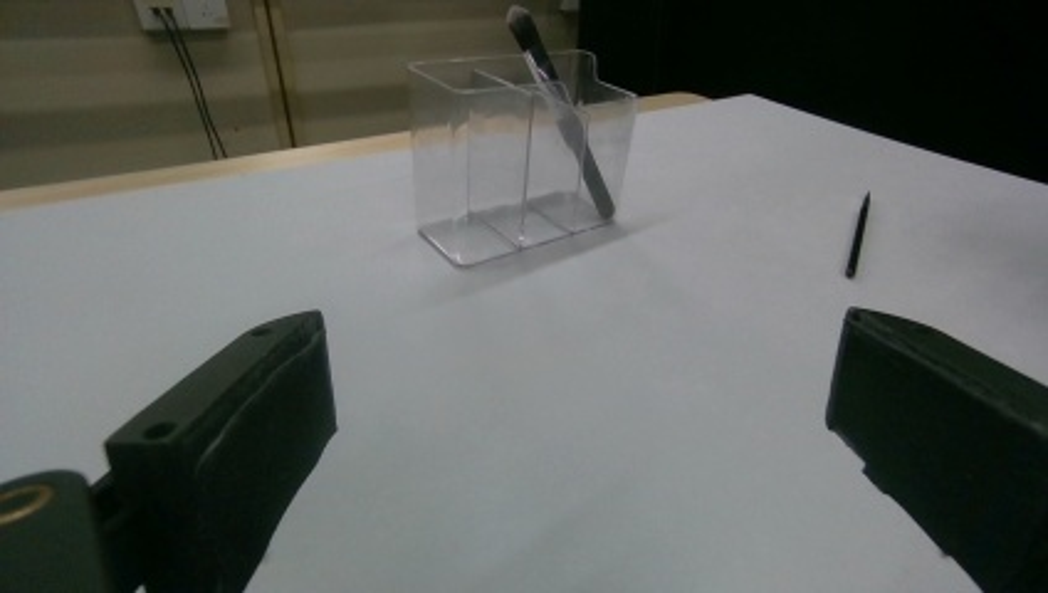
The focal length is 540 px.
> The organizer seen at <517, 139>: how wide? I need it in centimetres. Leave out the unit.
13.2
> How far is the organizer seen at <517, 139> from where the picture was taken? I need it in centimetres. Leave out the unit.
28.4
